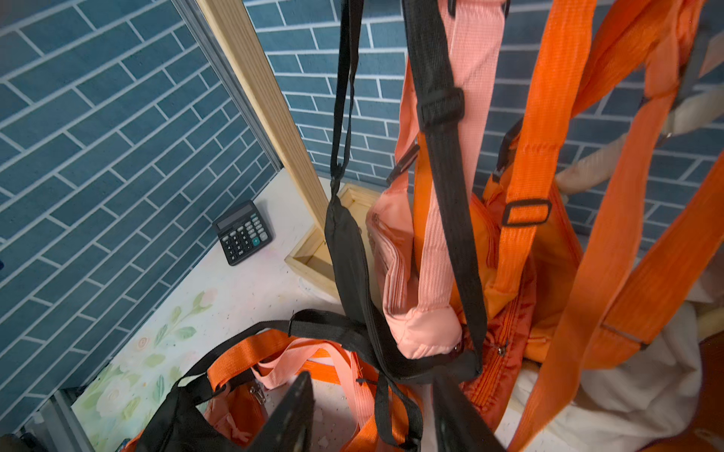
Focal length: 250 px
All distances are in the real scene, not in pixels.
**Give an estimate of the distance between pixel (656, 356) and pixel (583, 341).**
134 millimetres

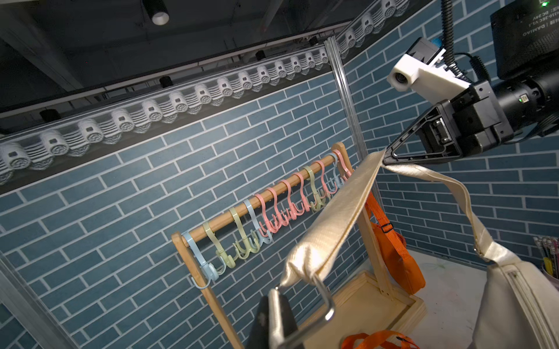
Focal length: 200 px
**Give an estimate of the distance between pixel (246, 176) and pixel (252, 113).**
216 millimetres

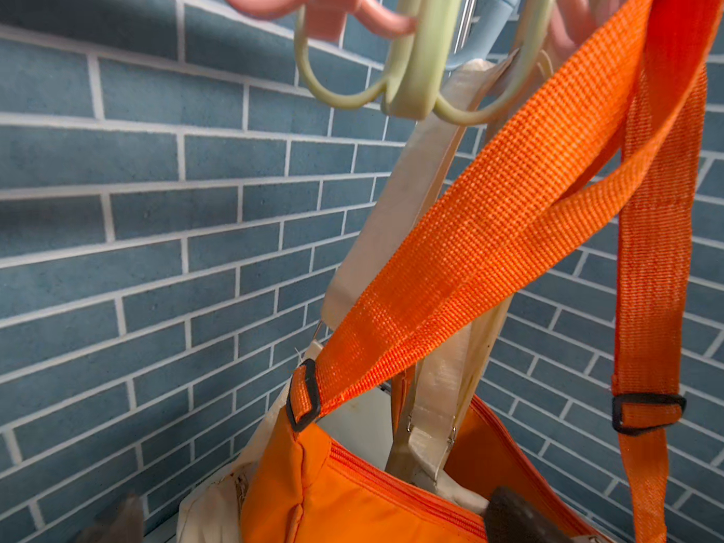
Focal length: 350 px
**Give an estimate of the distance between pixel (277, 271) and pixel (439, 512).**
294 millimetres

